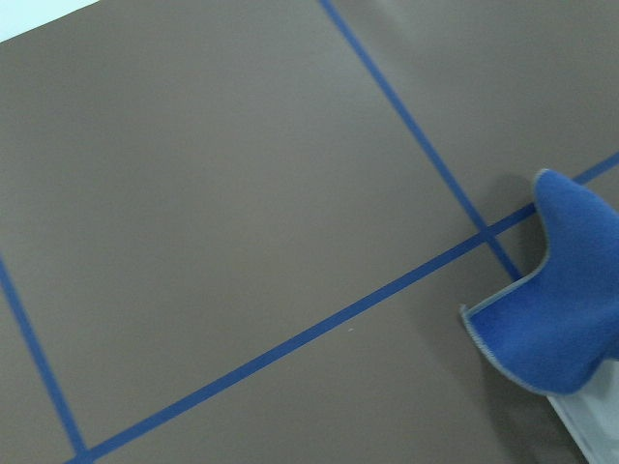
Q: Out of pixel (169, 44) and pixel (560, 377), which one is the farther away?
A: pixel (169, 44)
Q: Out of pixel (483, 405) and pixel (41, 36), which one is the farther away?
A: pixel (41, 36)
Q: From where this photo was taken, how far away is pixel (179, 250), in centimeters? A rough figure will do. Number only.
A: 40
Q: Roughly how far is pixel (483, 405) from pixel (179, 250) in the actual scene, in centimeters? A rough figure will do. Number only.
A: 30
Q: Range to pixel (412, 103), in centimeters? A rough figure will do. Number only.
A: 45
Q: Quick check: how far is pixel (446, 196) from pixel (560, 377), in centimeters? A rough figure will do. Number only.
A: 18
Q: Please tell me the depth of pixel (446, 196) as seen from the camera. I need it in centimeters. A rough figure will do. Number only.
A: 43
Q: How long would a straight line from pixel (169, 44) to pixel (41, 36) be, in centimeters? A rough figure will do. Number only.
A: 13
